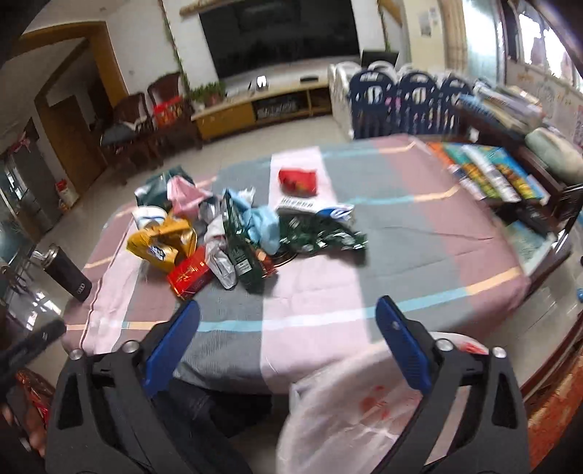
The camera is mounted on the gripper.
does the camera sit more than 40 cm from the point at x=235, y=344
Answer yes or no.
no
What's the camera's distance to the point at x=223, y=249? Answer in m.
0.335 m
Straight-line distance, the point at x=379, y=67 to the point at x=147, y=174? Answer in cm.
285.0 cm
